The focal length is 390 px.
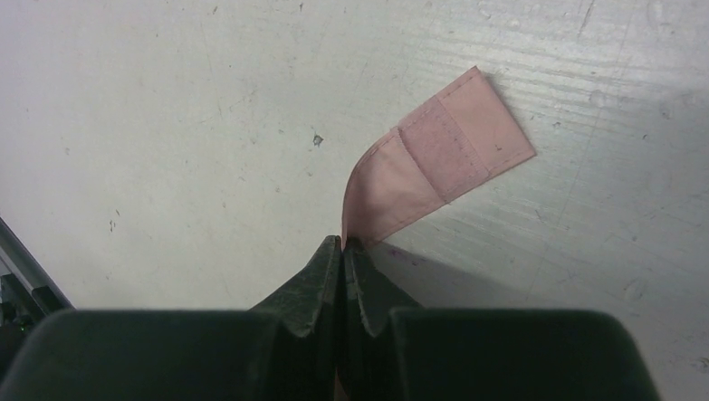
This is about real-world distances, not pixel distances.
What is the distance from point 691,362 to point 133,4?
28.8 centimetres

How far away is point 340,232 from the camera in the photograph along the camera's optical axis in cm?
15.6

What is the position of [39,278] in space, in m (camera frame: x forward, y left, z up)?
(0.390, 0.319, -0.079)

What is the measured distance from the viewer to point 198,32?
0.191m

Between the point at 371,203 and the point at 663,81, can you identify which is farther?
the point at 371,203

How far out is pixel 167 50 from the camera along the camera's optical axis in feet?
0.681

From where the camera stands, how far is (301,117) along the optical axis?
0.160 metres

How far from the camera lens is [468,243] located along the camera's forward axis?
12.6 cm

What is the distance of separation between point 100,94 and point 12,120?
197 mm

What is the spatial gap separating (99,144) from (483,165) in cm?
26.5

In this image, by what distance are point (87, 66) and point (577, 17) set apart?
0.296 meters

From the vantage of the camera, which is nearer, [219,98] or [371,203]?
[371,203]

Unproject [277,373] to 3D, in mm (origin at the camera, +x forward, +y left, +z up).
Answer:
(36, 7, -16)

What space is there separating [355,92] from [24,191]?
1.306 ft

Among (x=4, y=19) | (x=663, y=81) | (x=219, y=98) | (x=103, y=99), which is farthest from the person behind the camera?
(x=4, y=19)

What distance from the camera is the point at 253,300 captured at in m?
0.192

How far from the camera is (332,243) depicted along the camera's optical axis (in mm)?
134

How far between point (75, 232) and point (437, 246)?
0.314m

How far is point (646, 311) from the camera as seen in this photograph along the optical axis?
0.329 ft

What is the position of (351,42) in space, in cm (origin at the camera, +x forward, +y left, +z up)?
(14.1, 0.1, 5.7)

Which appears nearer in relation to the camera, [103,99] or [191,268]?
[191,268]

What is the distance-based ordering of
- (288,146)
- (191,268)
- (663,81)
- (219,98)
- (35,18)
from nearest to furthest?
1. (663,81)
2. (288,146)
3. (219,98)
4. (191,268)
5. (35,18)

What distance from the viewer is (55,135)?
0.313 metres
